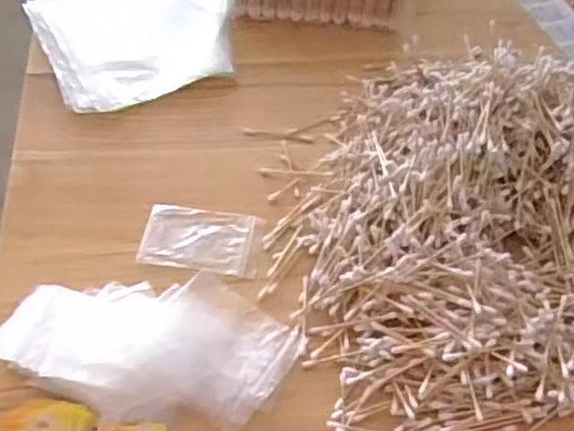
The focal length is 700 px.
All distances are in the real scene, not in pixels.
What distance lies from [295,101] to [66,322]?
326 mm

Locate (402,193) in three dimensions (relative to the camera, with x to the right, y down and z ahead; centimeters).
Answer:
(9.4, -1.8, 56.2)

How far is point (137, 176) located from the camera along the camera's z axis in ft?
2.071

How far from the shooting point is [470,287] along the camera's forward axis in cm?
50.9

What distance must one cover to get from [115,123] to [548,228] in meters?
0.409

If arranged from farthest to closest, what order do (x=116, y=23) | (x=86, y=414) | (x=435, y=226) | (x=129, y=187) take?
1. (x=116, y=23)
2. (x=129, y=187)
3. (x=435, y=226)
4. (x=86, y=414)

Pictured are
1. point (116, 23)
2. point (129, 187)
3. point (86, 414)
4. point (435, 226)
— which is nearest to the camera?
point (86, 414)

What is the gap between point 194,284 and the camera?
54.0 cm

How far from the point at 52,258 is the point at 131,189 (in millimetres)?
95

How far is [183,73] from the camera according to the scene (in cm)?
70.0

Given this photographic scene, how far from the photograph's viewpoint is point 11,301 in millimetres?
529

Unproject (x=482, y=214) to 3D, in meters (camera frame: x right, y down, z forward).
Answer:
(0.157, -0.001, 0.553)

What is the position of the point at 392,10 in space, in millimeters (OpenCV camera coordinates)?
(115, -222, 763)

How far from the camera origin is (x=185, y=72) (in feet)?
2.297

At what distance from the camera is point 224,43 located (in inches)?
28.41

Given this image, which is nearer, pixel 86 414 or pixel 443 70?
pixel 86 414

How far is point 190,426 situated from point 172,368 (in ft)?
0.137

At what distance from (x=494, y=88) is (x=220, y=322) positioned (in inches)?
12.08

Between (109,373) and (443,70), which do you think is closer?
(109,373)

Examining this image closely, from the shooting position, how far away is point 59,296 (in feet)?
1.742

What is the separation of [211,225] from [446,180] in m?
0.201

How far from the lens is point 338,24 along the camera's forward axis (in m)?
0.787
